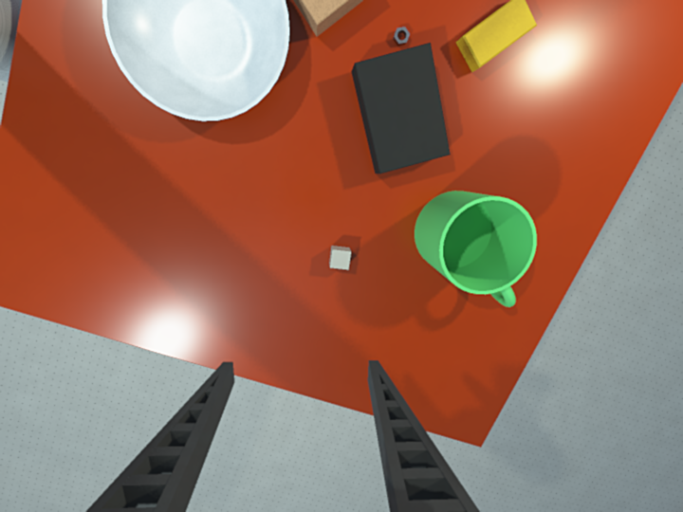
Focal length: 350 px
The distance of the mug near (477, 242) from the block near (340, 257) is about 0.15m.
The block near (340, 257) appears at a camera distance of 0.36m.
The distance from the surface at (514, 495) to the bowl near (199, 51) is 2.13m.
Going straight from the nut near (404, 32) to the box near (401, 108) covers 0.08m.
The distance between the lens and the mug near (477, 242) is 0.38m.
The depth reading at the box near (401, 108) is 0.32m.
